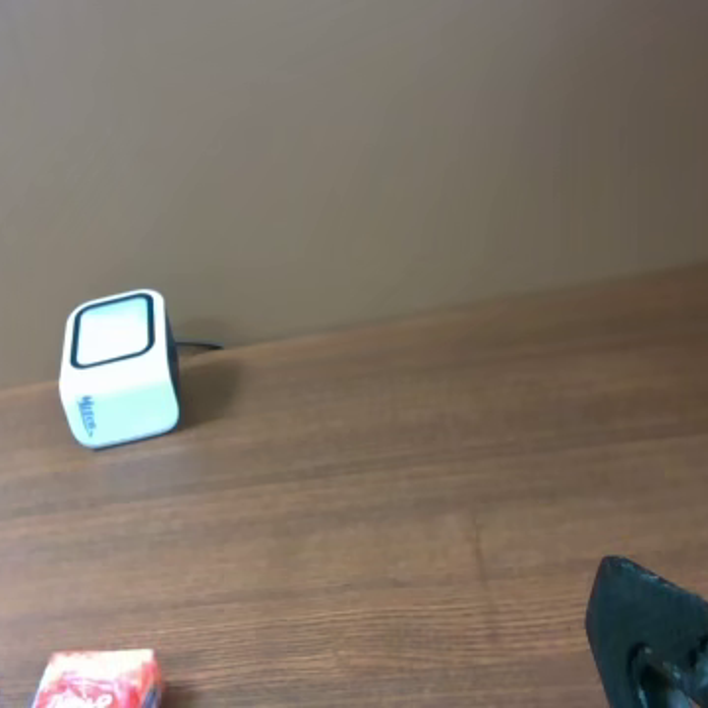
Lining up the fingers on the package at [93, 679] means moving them 0.08m to the left and 0.16m down.
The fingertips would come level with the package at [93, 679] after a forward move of 0.11m.
